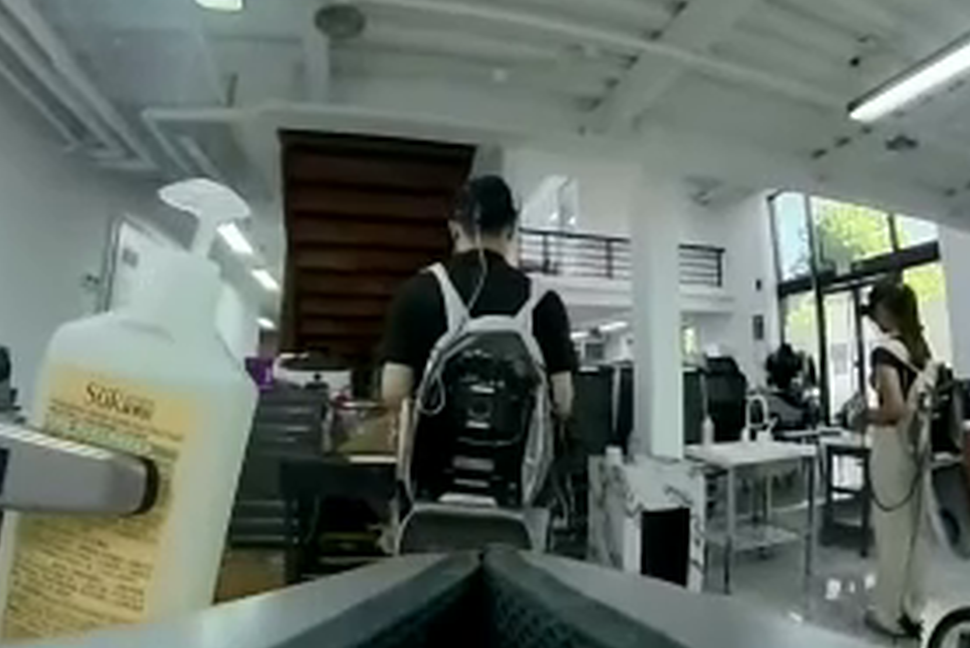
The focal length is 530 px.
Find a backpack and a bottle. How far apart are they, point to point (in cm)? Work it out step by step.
Backpack: pixel (477, 432), depth ≈ 118.2 cm
Bottle: pixel (152, 383), depth ≈ 19.4 cm
Offset in the image plane ≈ 32.5 cm
Depth offset = 118.2 − 19.4 = 98.8 cm
Distance = √(offset in the image plane² + depth offset²) = √(32.5² + 98.8²) = 104.0 cm
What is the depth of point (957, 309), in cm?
500.0
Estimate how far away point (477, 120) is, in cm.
292.6
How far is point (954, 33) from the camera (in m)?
2.05
